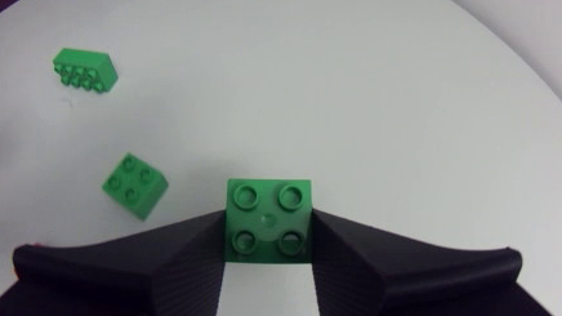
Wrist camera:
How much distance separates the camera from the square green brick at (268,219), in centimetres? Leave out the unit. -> 10.7
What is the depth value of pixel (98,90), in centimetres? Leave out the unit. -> 21.8
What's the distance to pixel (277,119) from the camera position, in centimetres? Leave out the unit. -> 22.4
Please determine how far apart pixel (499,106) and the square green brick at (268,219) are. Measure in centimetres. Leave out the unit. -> 30.8
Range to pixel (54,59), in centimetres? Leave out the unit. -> 19.8
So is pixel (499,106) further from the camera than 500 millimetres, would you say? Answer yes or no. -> No
